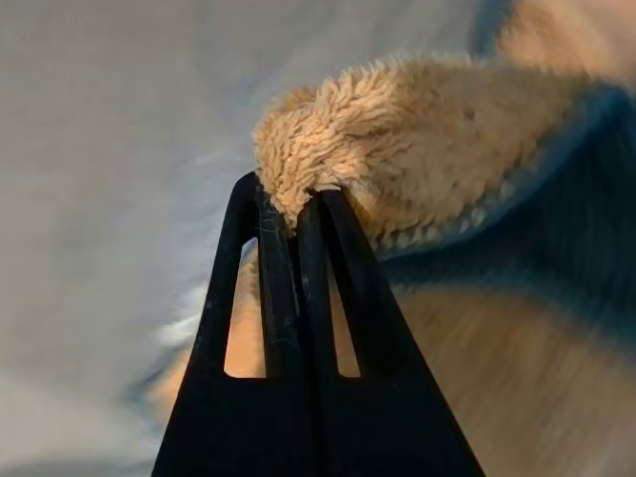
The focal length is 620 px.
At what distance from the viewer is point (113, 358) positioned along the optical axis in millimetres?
210

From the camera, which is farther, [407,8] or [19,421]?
[19,421]

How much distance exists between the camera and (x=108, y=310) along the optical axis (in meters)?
0.21

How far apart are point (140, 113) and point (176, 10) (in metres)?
0.04

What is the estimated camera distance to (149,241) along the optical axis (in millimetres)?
205

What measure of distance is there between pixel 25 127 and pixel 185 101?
6.3 cm

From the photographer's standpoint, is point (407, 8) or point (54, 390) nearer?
point (407, 8)

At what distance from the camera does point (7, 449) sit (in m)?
0.22

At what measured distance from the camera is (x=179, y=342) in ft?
0.68

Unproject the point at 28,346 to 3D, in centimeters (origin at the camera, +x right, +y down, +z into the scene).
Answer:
(-10.6, 4.0, 21.6)

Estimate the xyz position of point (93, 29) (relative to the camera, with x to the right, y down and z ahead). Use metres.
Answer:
(-0.078, -0.072, 0.205)

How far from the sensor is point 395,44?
18.6 centimetres

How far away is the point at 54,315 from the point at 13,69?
9.1 cm

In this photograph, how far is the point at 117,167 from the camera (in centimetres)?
20.6

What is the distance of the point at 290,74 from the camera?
193mm

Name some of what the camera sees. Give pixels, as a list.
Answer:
- mustard-orange cloth (412, 133)

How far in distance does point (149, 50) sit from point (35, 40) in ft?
0.15
